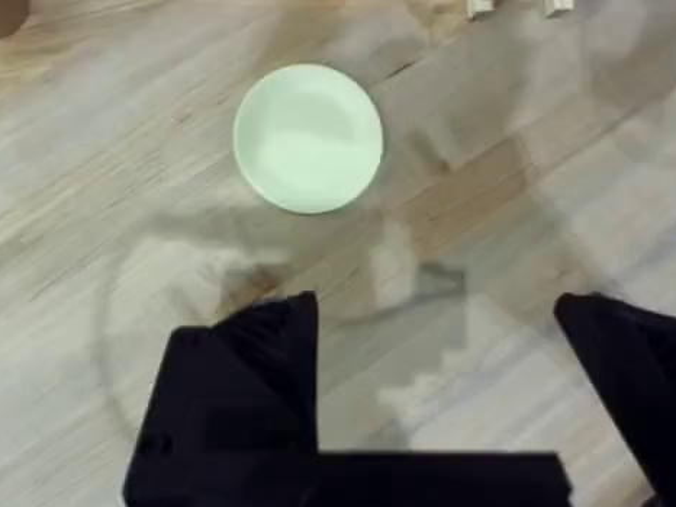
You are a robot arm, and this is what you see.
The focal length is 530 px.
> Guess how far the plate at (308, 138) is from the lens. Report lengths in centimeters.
41.0 cm
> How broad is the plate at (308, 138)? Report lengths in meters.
0.116 m
